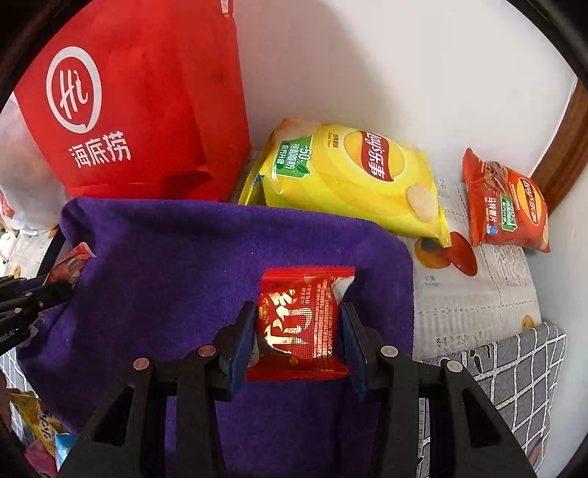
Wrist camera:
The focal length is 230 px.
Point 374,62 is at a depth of 16.1cm.
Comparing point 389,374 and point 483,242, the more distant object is point 483,242.
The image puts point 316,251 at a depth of 16.0cm.
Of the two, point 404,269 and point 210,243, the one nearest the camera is point 404,269.
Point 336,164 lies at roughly 17.1cm from the camera.
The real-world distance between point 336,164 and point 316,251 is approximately 7.2cm.
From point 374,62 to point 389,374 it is 25.6cm.
